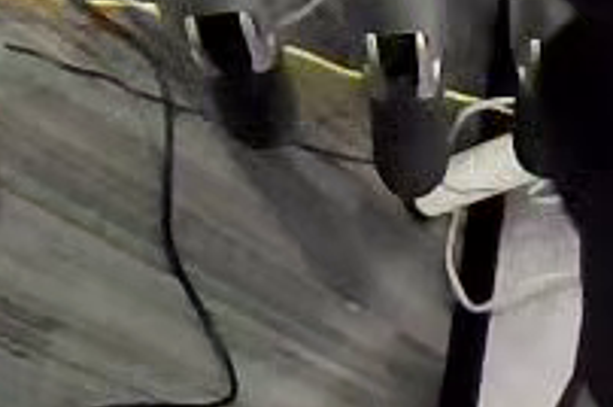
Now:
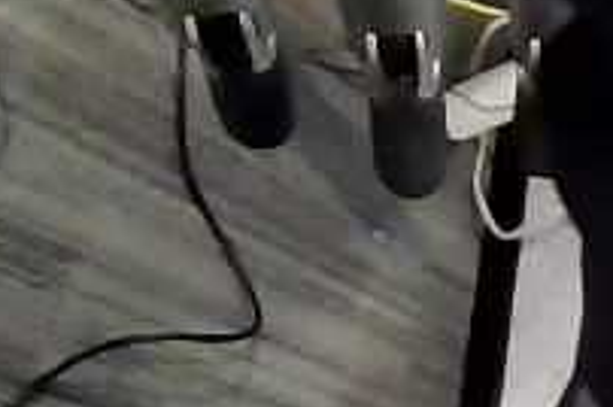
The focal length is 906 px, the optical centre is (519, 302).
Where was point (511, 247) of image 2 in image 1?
[481, 320]
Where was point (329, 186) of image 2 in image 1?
[305, 261]
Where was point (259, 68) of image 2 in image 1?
on the gripper
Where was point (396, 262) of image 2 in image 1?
[369, 333]
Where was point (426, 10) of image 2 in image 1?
on the gripper
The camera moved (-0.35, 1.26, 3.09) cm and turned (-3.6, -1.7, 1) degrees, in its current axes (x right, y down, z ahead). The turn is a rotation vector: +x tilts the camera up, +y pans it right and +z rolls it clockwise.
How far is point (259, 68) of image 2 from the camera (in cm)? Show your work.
Match in image 1: it moves with the camera, so can't triangulate
Estimated depth ≈ 14.7 cm
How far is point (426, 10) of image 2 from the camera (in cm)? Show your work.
Match in image 1: it moves with the camera, so can't triangulate
Estimated depth ≈ 14.5 cm
